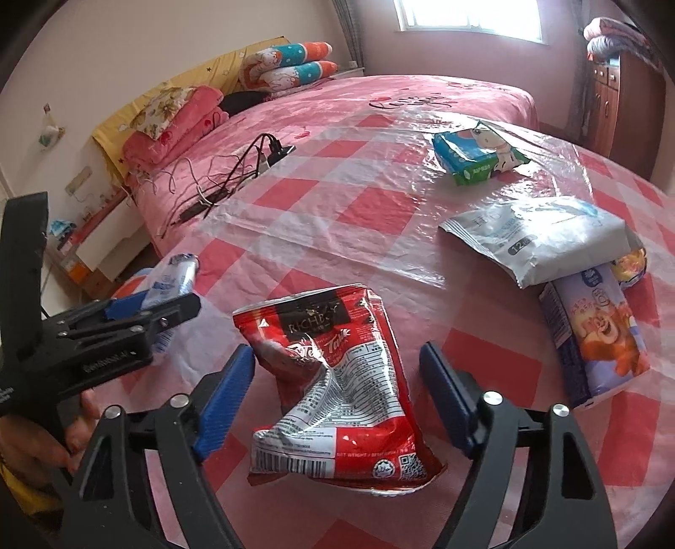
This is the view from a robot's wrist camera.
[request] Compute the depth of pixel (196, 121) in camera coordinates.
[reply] ~1197 millimetres
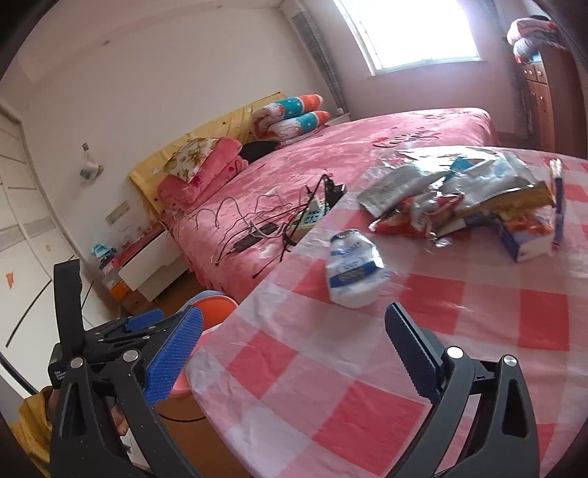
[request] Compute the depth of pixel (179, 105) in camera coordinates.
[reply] ~1685 millimetres
